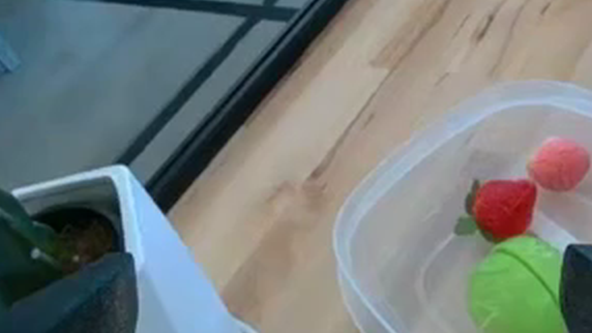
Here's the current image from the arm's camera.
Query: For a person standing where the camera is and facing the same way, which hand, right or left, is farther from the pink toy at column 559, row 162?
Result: left
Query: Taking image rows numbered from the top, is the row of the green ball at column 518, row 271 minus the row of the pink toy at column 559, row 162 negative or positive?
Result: positive
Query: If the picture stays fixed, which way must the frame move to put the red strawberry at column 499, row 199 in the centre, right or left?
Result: right
